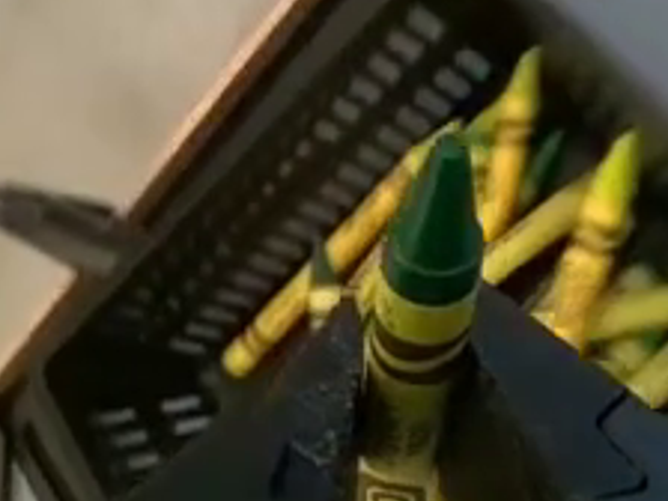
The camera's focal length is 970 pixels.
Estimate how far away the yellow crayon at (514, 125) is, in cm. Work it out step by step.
Actual size: about 4.1 cm
Opposite edges: (499, 232), (525, 55)
Size in the image = sqrt((525 - 499)^2 + (232 - 55)^2) = 179 px
Depth = focal length * actual size / size in the image = 970 * 4.1 / 179 = 22.2 cm
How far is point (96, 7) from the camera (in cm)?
151.6
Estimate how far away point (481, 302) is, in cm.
9.9
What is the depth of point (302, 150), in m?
0.236
